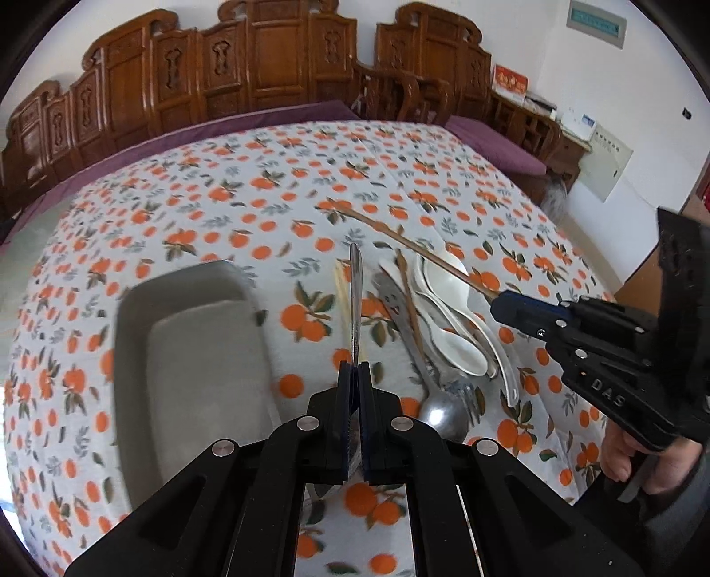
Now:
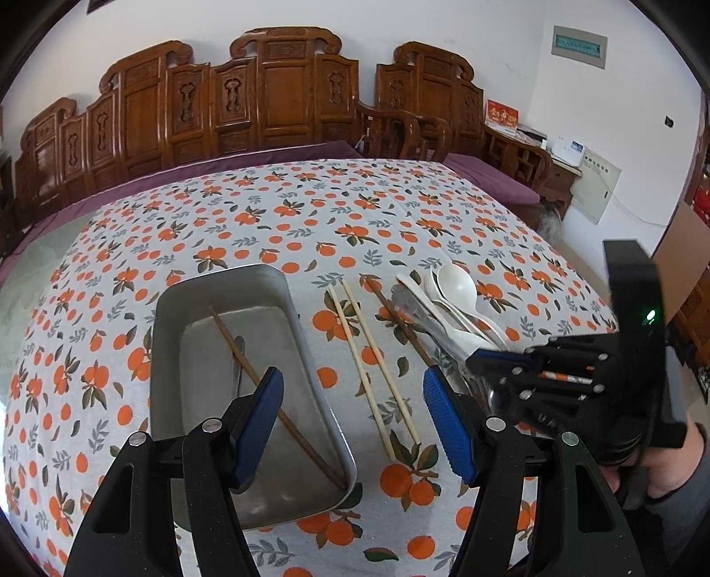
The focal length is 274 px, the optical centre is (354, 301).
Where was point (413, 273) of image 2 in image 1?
[398, 259]
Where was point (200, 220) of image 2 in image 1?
[174, 198]
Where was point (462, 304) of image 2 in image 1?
[451, 298]
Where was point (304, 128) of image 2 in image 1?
[298, 88]
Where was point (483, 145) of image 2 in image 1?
[489, 110]
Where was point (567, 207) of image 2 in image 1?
[574, 181]
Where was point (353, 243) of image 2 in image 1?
[334, 221]
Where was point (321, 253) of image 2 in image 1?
[297, 234]
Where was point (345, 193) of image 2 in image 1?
[331, 161]
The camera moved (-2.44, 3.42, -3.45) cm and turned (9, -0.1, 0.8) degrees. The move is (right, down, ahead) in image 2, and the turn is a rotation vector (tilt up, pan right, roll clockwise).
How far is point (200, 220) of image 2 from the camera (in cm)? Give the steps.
Same point in image 1: (174, 198)
Lens distortion: too large to triangulate
Estimated depth: about 39.5 cm
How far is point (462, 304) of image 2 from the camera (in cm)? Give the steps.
Same point in image 1: (451, 298)
Lens distortion: small
Corrected for the turn = (451, 298) rotated by (-9, 0.1, -0.8) degrees = (453, 340)
Disparity in y = 340 - 304 = 36 px
Pixels from centre = 340 - 301 = 39 px
Depth = (focal length * move down - pixels from centre * move ahead) / disparity = (274 * 3.42 - 39 * (-3.45)) / 36 = (937.08 - (-134.55)) / 36 = 1071.63 / 36 = 29.8 cm
